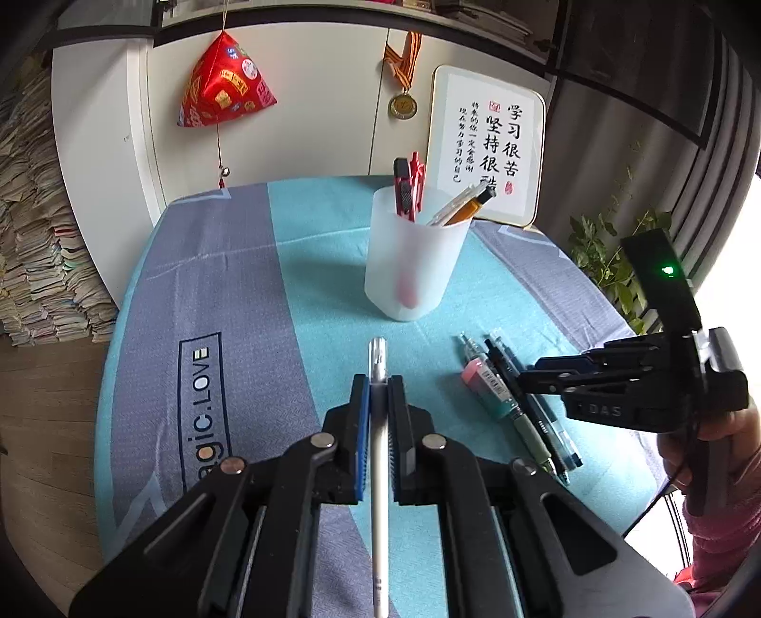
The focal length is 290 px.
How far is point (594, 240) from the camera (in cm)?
50.7
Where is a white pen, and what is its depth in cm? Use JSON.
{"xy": [379, 400], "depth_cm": 11.5}
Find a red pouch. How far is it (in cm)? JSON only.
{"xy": [226, 86], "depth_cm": 31.7}
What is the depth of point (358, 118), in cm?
56.2
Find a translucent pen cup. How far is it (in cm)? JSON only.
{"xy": [410, 258], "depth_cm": 20.3}
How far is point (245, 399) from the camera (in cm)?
18.0
